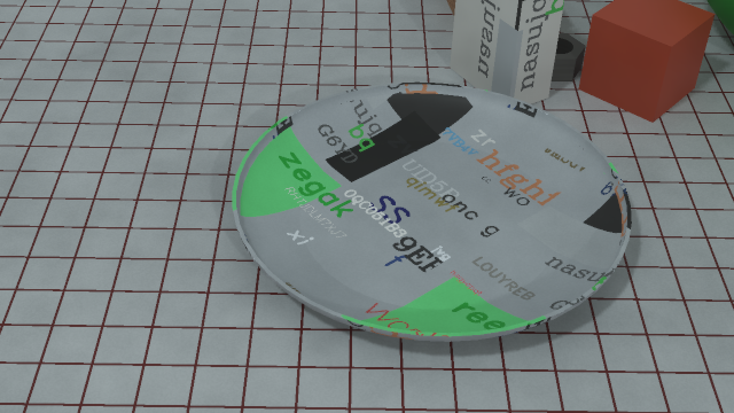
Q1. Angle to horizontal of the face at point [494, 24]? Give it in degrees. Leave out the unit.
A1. 90

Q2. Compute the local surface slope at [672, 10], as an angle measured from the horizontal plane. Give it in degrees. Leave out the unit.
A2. 0

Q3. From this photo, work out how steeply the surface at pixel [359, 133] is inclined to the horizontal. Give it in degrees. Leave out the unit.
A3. 18

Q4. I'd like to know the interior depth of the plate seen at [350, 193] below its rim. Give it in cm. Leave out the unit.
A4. 1.5

